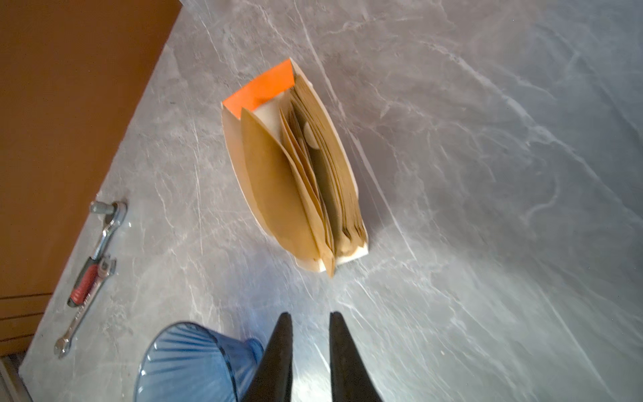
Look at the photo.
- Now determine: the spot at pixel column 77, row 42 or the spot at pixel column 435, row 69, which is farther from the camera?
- the spot at pixel column 77, row 42
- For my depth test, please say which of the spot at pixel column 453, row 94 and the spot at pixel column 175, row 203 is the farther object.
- the spot at pixel column 175, row 203
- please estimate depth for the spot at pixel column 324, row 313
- 208 mm
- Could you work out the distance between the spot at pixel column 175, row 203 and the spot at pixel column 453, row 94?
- 353 mm
